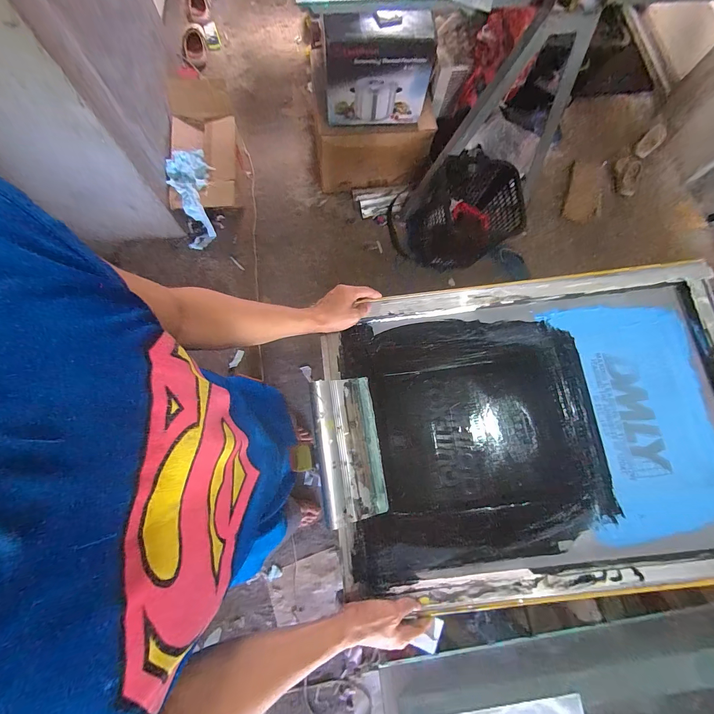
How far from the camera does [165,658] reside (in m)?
0.235

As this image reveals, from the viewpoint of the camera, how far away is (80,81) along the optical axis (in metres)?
0.929

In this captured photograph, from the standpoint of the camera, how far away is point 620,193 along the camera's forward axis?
1.777 meters

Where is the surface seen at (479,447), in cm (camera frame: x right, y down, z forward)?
(22.0, 16.2, 58.2)

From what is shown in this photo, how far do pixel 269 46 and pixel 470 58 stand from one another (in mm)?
1261

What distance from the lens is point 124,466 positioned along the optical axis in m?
0.215

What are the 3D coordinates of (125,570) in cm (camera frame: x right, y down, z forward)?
(-15.4, 14.1, 21.4)

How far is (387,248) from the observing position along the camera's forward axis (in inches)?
66.98

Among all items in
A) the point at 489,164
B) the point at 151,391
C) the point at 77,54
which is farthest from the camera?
the point at 489,164

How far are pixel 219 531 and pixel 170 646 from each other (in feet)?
0.335

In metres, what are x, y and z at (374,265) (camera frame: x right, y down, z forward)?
(0.091, -0.480, 1.688)

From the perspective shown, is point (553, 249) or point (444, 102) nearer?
point (444, 102)

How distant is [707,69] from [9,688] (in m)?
3.001

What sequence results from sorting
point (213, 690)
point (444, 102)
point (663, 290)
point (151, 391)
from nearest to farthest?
point (151, 391) < point (213, 690) < point (663, 290) < point (444, 102)

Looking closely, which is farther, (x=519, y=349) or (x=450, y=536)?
(x=519, y=349)

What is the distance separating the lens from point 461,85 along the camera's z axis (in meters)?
1.473

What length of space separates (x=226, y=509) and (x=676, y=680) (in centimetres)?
78.3

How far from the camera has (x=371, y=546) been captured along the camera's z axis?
544mm

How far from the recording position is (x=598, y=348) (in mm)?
613

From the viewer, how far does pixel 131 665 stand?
0.209 metres

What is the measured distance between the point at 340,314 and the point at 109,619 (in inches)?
17.70

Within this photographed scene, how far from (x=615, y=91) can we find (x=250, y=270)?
92.28 inches

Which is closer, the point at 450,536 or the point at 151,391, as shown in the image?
the point at 151,391
